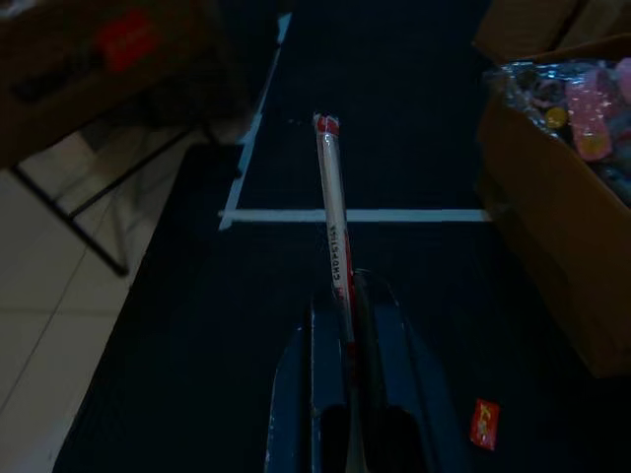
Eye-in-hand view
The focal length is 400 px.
I'm trying to tell which is farther from the camera, the point at (417, 373) or the point at (588, 197). Reply in plain English.
That's the point at (588, 197).
Which is nearest the camera out of the point at (430, 386) and the point at (132, 361)? Reply in plain English.
The point at (430, 386) is nearer the lens.
distance camera the point at (154, 77)
Reply in plain English.
The depth is 77.8cm.
Give the depth of the point at (497, 412) relative to the camera. Reply in plain English.
The point at (497, 412) sits about 69.2cm away.
